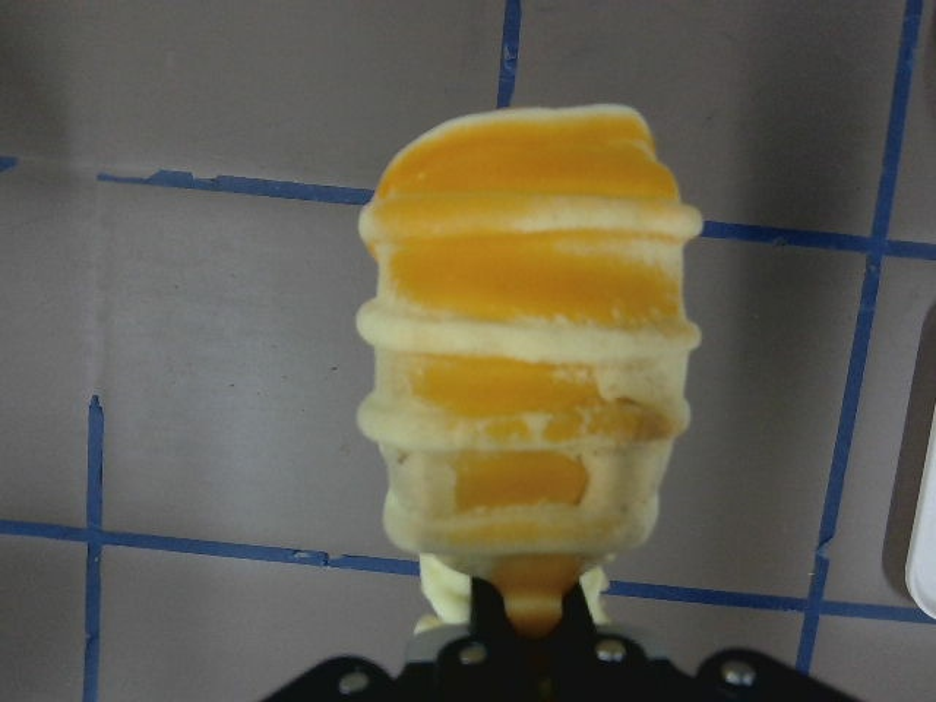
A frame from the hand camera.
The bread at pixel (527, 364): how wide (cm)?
6.9 cm.
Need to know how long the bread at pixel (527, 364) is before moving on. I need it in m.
0.109 m.
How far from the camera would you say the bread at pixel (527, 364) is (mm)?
139 mm.
